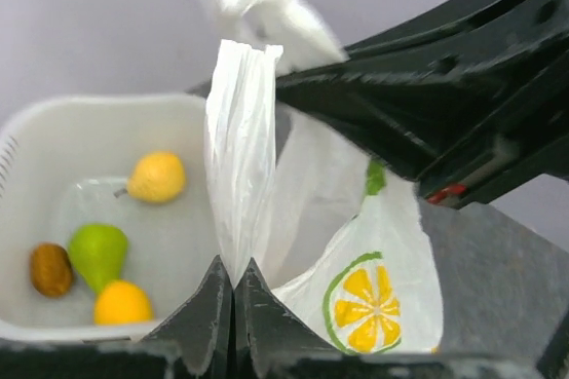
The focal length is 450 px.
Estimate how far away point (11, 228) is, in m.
0.52
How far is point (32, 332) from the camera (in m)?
0.39
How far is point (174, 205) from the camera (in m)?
0.66
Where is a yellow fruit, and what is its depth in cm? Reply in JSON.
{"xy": [123, 306], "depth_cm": 49.5}
